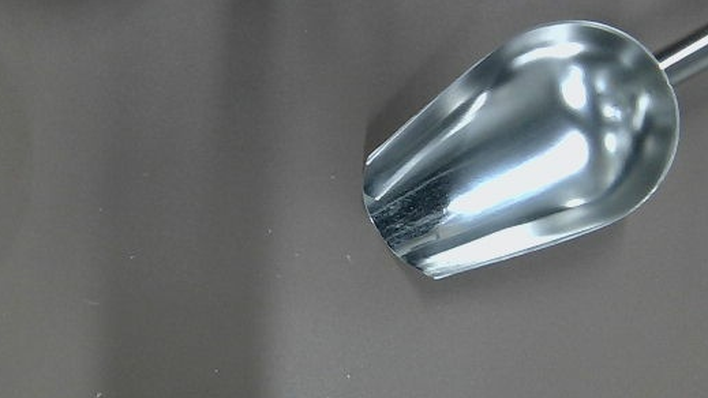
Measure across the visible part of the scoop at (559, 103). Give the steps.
Actual size ~ 9.5 cm
Endpoints: (533, 30), (603, 225)
Size in the image = sqrt((603 - 533)**2 + (225 - 30)**2) = 207 px
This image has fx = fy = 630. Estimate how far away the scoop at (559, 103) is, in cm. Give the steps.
Depth = focal length * actual size / size in the image = 630 * 9.5 / 207 = 28.9 cm
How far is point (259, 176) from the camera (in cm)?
32.9
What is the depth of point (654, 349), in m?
0.325
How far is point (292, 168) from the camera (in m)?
0.329
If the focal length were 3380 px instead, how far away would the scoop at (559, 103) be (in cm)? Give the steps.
Depth = focal length * actual size / size in the image = 3380 * 9.5 / 207 = 155.1 cm
